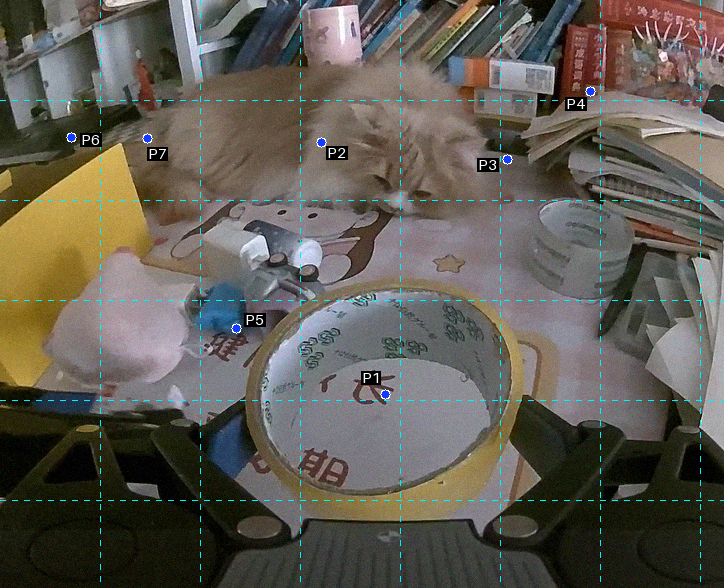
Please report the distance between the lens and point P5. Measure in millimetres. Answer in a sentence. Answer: Along the camera's viewing axis, point P5 is 295 mm out.
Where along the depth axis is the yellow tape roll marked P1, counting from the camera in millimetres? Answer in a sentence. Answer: The depth of the yellow tape roll marked P1 is 251 mm.
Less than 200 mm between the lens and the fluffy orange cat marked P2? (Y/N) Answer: N
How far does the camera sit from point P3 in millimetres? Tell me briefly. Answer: Point P3 appears at a camera distance of 514 mm.
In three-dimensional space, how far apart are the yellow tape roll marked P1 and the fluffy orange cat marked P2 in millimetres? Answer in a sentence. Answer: Taking depth into account, the yellow tape roll marked P1 and the fluffy orange cat marked P2 are 282 mm apart.
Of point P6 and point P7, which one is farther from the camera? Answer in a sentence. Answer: As for point P7 and point P6, the farther away is point P6.
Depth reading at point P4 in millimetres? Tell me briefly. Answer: The depth of point P4 is 530 mm.
